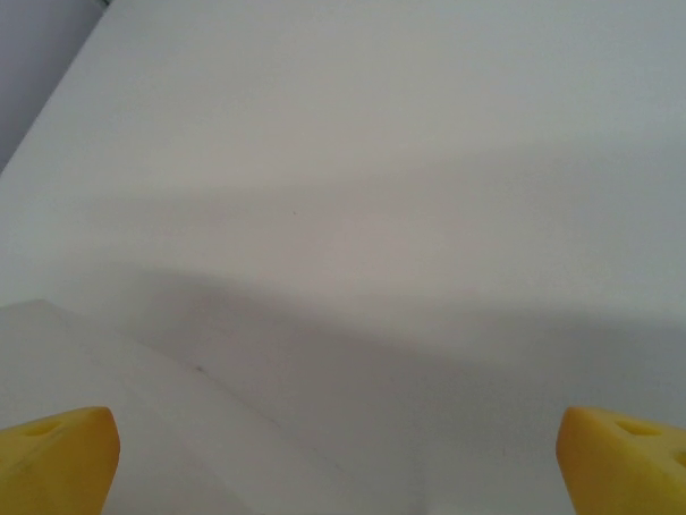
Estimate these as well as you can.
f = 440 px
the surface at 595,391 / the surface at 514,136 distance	12.8 cm.
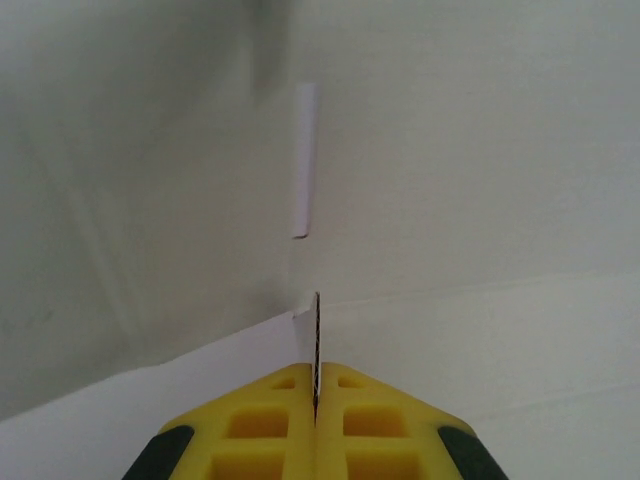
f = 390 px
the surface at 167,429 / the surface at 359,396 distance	3.4 cm.
